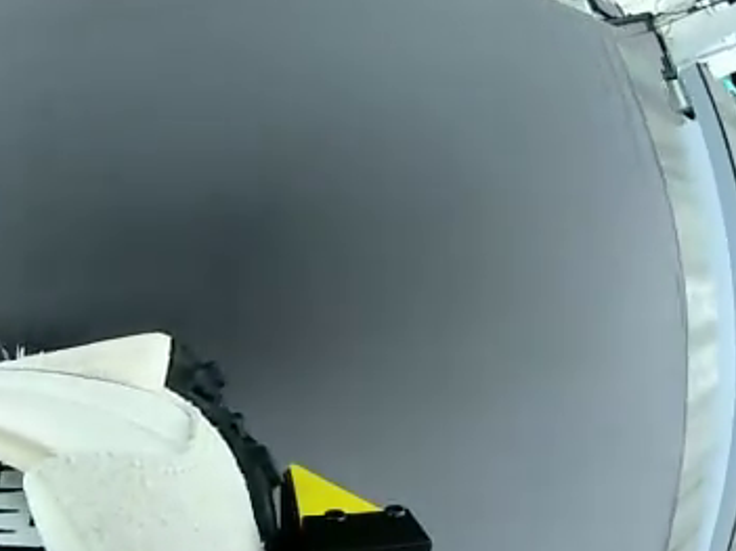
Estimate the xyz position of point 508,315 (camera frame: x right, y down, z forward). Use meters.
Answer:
(0.098, 0.026, 0.296)

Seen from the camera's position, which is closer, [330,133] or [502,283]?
[330,133]

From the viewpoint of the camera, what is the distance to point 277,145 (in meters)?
0.25

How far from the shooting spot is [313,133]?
26.2 centimetres

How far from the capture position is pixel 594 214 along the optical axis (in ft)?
1.15

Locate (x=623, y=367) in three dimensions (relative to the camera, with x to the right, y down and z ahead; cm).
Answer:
(23.5, 7.5, 34.4)

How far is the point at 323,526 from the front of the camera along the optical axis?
0.276ft

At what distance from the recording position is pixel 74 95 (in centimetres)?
20.9

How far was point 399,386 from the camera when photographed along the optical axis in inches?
10.15

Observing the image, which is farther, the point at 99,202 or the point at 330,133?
the point at 330,133

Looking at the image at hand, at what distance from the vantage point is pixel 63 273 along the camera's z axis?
19.5 centimetres

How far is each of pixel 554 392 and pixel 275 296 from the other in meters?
0.22

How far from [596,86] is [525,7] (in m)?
0.11

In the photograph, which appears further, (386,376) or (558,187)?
(558,187)

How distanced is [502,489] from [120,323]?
0.27 metres

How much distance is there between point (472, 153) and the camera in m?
0.31

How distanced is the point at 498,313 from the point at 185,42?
0.27 m
